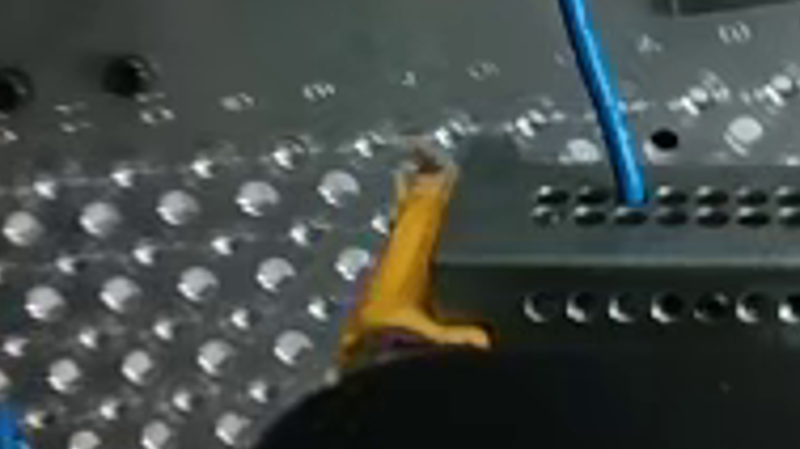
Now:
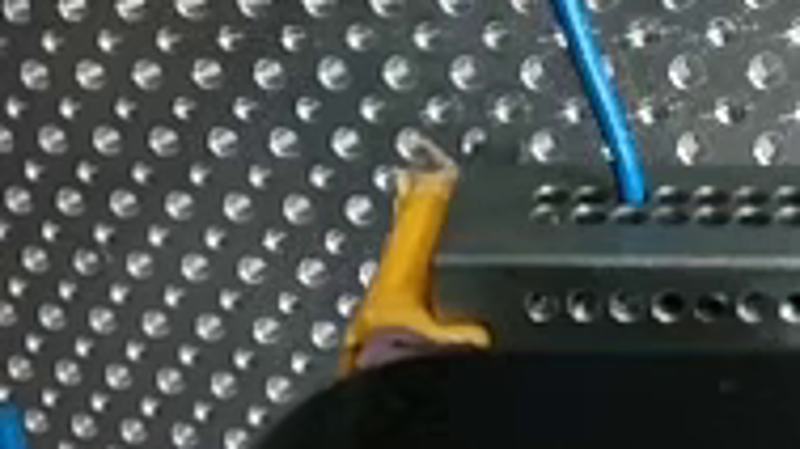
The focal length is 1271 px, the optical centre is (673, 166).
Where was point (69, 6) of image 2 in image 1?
out of view
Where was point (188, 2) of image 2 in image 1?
out of view
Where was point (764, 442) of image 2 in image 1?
on the gripper
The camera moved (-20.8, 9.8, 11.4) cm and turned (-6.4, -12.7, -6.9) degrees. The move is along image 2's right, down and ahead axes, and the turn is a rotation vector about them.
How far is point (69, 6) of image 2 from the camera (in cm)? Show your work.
In image 1: out of view, so can't triangulate
Estimated depth ≈ 36.8 cm
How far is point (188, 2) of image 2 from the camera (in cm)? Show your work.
In image 1: out of view, so can't triangulate
Estimated depth ≈ 35.5 cm
